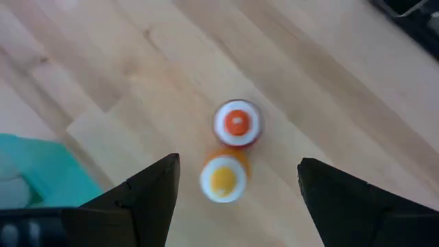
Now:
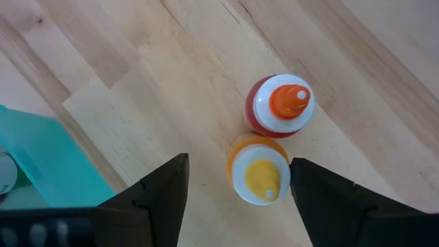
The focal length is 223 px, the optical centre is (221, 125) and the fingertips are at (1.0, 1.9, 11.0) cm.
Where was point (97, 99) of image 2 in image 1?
[96, 124]
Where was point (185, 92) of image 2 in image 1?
[170, 112]
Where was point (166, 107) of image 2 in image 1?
[154, 126]
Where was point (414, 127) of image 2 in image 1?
[368, 130]
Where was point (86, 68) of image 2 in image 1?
[84, 97]
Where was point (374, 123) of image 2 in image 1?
[333, 129]
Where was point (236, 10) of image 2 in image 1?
[212, 42]
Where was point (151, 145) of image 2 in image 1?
[145, 160]
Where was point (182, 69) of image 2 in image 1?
[166, 93]
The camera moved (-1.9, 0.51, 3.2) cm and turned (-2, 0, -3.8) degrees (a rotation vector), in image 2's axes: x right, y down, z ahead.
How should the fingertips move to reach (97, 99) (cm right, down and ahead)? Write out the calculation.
Match in image 1: (96, 124)
Lens distortion: small
Corrected for the turn = (96, 124) rotated by (2, 0, 3.8) degrees = (96, 108)
Shift in y = 108 - 99 = 9 px, too small to triangulate
Depth ~ 20.6 cm
Right of the camera = (x - centre x) * depth / focal length = (97 - 221) * 20.6 / 223 = -11.5 cm
Down from the camera = (y - centre y) * depth / focal length = (99 - 125) * 20.6 / 223 = -2.4 cm
From the fingertips = (right, down, depth) - fingertips = (-11.5, -2.4, 20.6) - (1.0, 1.9, 11.0) = (-12.5, -4.3, 9.6) cm
If I closed now, would that point be between the fingertips? no
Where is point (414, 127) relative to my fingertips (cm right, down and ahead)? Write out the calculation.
Match in image 1: (368, 130)
Lens distortion: small
Corrected for the turn = (368, 130) rotated by (2, 0, 3.8) degrees = (367, 132)
Shift in x = 367 - 414 = -47 px
Pixels from centre = 367 - 221 = 146 px
Depth = (focal length * move right - pixels from centre * move ahead) / shift = (223 * (-1.9) - 146 * 3.2) / (-47) = (-423.7 - 467.2) / (-47) = -890.9 / (-47) = 19.0 cm
Right of the camera ~ 16.7 cm
Down from the camera ~ 0.1 cm
From the fingertips = (right, down, depth) - fingertips = (16.7, 0.1, 19.0) - (1.0, 1.9, 11.0) = (15.7, -1.8, 8.0) cm
If I closed now, would that point be between the fingertips? no
